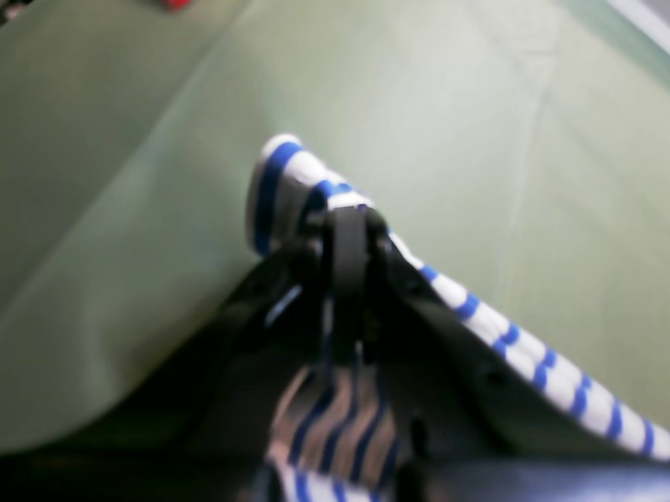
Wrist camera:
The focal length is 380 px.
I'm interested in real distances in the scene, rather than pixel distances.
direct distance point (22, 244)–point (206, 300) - 9.1 centimetres
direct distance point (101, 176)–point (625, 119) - 45.6 centimetres
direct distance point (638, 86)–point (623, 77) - 2.0 centimetres
